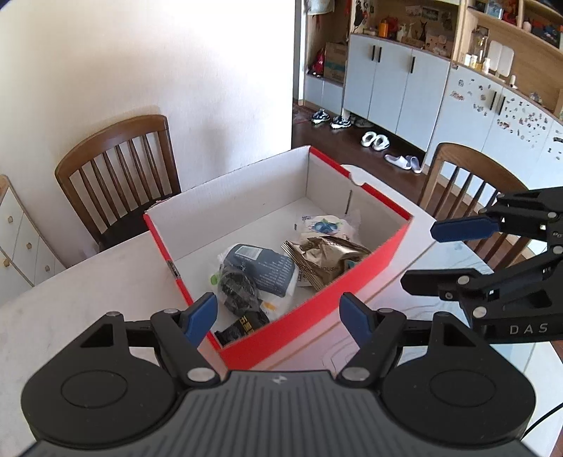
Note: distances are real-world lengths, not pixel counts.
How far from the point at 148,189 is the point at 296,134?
1.714 meters

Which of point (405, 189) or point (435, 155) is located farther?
point (405, 189)

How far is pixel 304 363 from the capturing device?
0.945ft

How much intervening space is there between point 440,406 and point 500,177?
35.46 inches

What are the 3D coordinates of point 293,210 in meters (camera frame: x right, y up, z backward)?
(0.027, 0.042, -0.467)

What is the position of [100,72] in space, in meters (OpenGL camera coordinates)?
(-0.599, 0.542, -0.606)

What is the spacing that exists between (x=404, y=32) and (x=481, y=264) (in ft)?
7.508

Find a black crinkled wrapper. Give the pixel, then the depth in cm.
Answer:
(238,290), 29.3 cm

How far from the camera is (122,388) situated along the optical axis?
0.155ft

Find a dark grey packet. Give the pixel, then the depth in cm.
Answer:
(262,269), 31.8 cm

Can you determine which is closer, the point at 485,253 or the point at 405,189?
the point at 485,253

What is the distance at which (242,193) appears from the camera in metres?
0.392

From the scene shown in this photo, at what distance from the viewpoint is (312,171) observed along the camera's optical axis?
1.448 ft

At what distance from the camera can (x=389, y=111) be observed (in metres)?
1.950

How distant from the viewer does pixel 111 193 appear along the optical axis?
85.7cm

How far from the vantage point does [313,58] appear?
7.895 ft

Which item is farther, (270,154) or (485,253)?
(270,154)

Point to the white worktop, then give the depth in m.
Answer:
[88, 299], 0.329 m

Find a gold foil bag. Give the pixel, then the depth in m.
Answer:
(327, 257), 0.309 m

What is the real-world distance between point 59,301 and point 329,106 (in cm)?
280.0

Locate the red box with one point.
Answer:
(327, 299)

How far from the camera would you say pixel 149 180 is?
952 mm
